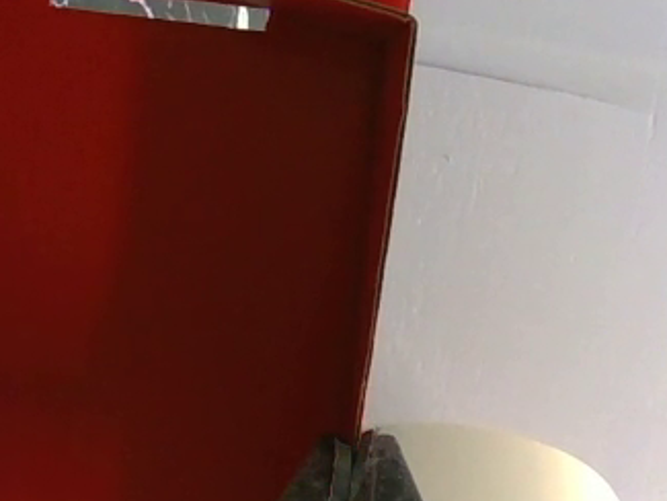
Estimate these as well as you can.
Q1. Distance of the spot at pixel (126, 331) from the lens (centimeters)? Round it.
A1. Roughly 15 cm.

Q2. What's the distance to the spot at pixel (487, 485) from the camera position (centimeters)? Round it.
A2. The camera is 48 cm from the spot at pixel (487, 485).

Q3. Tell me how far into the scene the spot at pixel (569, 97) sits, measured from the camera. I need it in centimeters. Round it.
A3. It's 63 cm away.

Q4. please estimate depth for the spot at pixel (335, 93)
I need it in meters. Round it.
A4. 0.14 m from the camera.

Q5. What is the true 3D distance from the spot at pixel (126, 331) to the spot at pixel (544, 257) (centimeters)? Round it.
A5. Estimated: 51 cm.

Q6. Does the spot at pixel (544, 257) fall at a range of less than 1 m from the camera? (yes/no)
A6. Yes

